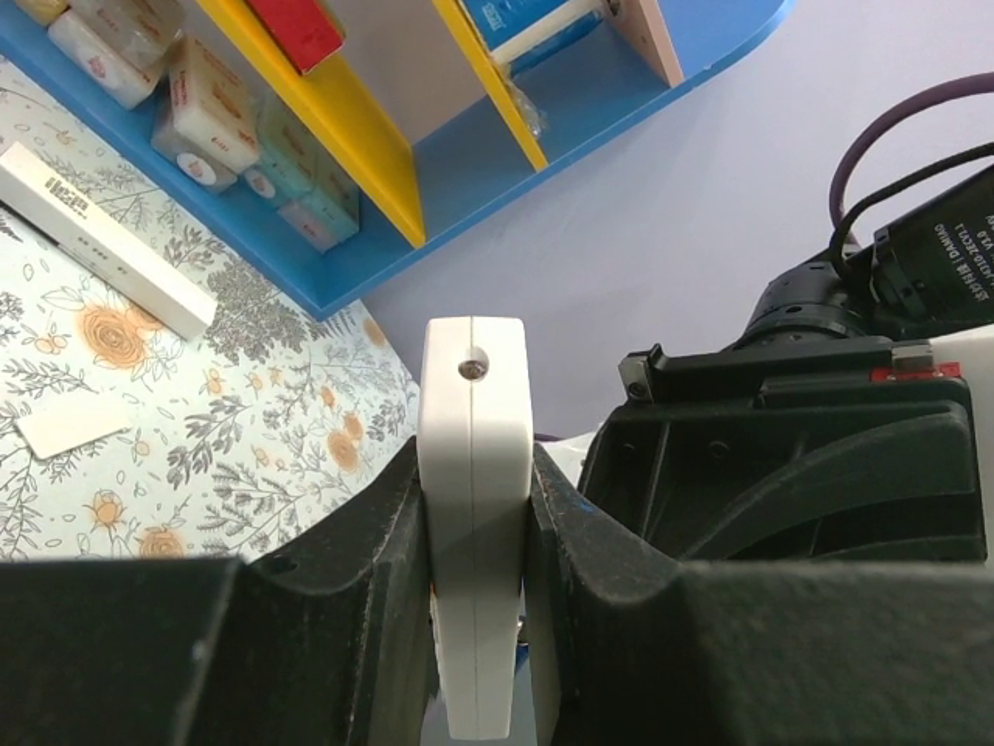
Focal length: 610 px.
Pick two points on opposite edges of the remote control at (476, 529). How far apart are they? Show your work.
True size: about 1.4 cm
Opposite edges: (427, 529), (524, 529)
Size in pixels = 524 - 427 = 97 px
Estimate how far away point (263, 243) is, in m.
0.58
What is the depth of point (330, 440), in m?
0.54
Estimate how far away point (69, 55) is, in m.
0.45
